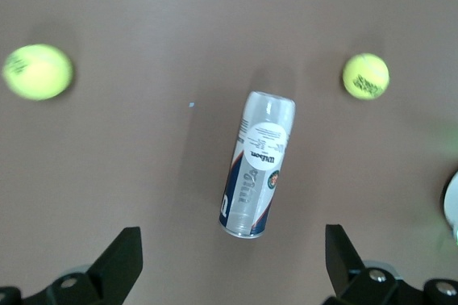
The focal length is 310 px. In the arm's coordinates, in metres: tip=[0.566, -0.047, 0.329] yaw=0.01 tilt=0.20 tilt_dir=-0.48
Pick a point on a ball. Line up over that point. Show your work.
Ball: pixel (38, 71)
Spot straight below the gripper: (207, 111)
Error right in the picture ≈ -0.200 m
Error up in the picture ≈ 0.071 m
Picture right, in the arm's axes = (cos(yaw), sin(yaw)) = (cos(0.01), sin(0.01)) = (1.000, 0.010)
Picture up, in the arm's axes = (-sin(yaw), cos(yaw)) = (-0.010, 1.000)
Move = error right * picture right + error up * picture up = -0.200 * (1.000, 0.010) + 0.071 * (-0.010, 1.000) = (-0.201, 0.069) m
New position = tip + move = (0.566, -0.047) + (-0.201, 0.069) = (0.365, 0.022) m
Distance to move = sqrt((-0.201)^2 + 0.069^2) = 0.213 m
Lined up before moving (within 0.02 m)? 0.213 >= 0.02, so no
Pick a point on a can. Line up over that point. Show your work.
Can: pixel (267, 119)
Spot straight below the gripper: (207, 111)
Error right in the picture ≈ 0.082 m
Error up in the picture ≈ -0.003 m
Picture right, in the arm's axes = (cos(yaw), sin(yaw)) = (cos(0.01), sin(0.01)) = (1.000, 0.010)
Picture up, in the arm's axes = (-sin(yaw), cos(yaw)) = (-0.010, 1.000)
Move = error right * picture right + error up * picture up = 0.082 * (1.000, 0.010) + (-0.003) * (-0.010, 1.000) = (0.082, -0.002) m
New position = tip + move = (0.566, -0.047) + (0.082, -0.002) = (0.648, -0.049) m
Distance to move = sqrt(0.082^2 + (-0.002)^2) = 0.082 m
Lined up before moving (within 0.02 m)? 0.082 >= 0.02, so no
